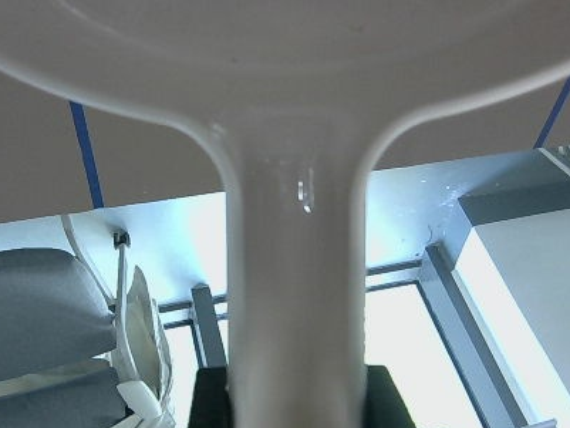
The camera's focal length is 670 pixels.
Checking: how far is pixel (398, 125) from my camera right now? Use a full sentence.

Seen from the camera, pixel (398, 125) lies at a depth of 0.151 m.

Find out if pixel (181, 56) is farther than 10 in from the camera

No

